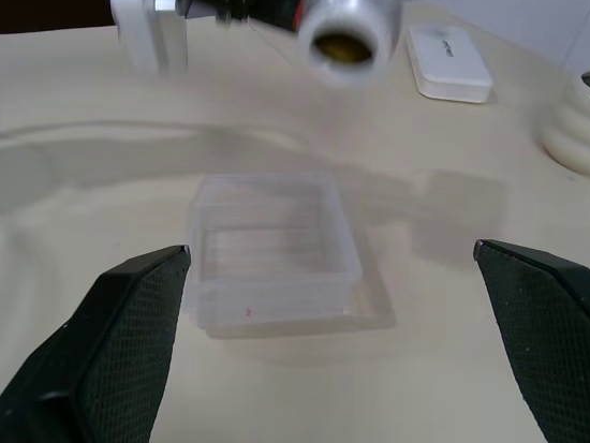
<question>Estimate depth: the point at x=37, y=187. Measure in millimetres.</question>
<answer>Around 348 mm.</answer>
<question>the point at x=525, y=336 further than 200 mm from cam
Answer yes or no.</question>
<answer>no</answer>
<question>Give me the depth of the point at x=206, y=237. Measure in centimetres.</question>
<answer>Roughly 31.8 cm.</answer>
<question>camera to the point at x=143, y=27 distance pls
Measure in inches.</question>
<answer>Around 7.6 in.</answer>
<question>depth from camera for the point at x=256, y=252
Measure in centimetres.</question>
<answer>The depth is 31.1 cm.</answer>
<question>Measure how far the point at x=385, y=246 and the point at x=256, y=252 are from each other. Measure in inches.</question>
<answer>Somewhere around 3.9 in.</answer>
